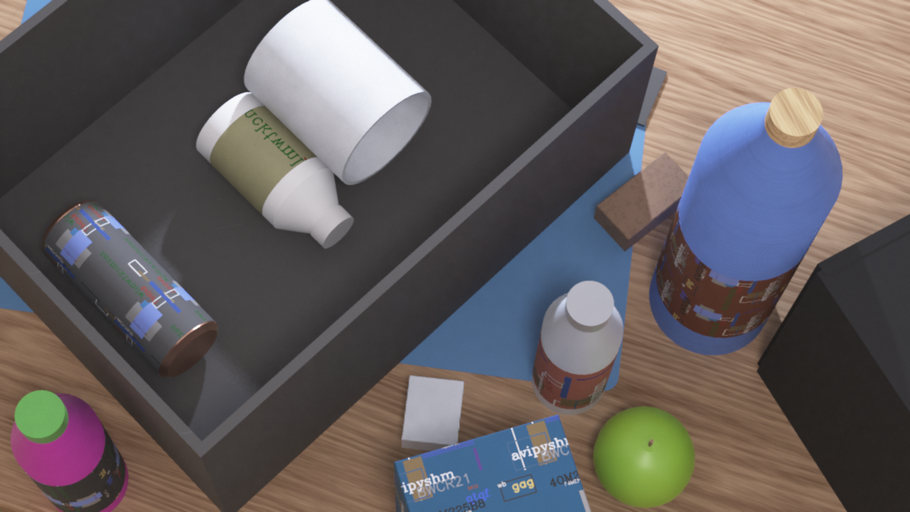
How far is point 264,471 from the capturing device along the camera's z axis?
119.4 centimetres

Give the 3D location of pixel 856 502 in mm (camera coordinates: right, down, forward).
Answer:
(273, 167, 1199)

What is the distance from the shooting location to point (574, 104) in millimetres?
1318

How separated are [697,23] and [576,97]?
127 millimetres

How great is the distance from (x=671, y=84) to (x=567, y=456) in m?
0.389

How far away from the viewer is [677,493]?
119.0 centimetres

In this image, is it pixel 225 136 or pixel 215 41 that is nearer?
pixel 225 136

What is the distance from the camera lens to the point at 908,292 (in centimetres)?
106.9

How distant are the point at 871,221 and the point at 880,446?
24.5 cm

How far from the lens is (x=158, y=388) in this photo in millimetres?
1243

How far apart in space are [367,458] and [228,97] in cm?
29.7

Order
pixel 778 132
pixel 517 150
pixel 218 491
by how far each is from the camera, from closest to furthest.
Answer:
1. pixel 778 132
2. pixel 218 491
3. pixel 517 150

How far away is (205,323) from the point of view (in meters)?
1.213

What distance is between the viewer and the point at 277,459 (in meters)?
1.196

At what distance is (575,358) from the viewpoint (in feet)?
3.720

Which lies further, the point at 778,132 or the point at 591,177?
the point at 591,177

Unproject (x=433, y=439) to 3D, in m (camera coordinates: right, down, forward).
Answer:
(-0.015, 0.126, 1.214)
